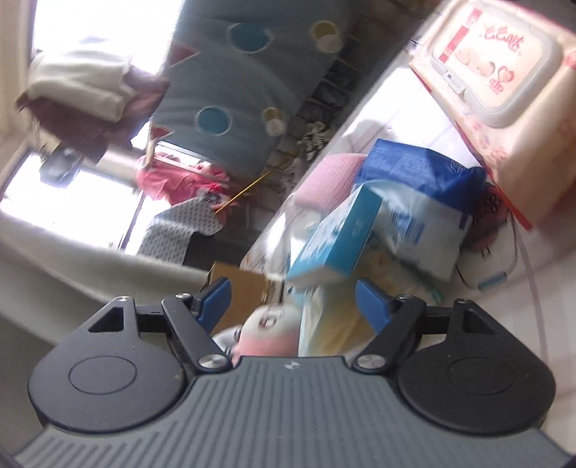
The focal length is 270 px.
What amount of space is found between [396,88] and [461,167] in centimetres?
19.6

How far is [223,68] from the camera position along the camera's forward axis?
120.3 centimetres

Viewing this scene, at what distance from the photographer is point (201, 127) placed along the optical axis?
4.946 ft

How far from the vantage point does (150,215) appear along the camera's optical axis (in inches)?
74.18

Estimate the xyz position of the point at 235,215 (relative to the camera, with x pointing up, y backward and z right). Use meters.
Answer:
(0.033, -1.946, -0.422)

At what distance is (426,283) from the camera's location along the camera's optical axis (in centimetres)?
19.4

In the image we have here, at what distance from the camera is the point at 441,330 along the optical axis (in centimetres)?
7.7

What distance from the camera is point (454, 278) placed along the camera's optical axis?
7.04 inches

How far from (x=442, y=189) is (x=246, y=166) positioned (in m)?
1.676

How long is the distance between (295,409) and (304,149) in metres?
1.722

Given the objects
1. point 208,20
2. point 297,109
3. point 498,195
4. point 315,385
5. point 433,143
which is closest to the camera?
point 315,385

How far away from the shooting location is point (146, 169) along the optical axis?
178.3 cm

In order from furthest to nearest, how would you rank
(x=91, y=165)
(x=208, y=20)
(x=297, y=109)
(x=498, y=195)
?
(x=91, y=165) → (x=297, y=109) → (x=208, y=20) → (x=498, y=195)

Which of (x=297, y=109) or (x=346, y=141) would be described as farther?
(x=297, y=109)

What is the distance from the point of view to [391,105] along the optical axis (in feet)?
1.034

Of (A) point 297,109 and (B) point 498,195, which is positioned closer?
(B) point 498,195

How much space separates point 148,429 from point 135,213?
2148 mm

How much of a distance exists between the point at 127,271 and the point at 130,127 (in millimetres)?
615

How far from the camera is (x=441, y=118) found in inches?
9.07

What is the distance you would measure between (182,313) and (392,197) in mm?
180

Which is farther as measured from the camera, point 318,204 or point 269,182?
point 269,182

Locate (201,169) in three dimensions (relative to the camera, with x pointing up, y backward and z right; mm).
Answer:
(386, -1952, -698)

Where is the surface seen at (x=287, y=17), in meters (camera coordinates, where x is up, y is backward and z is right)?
(0.928, -0.980, -0.024)
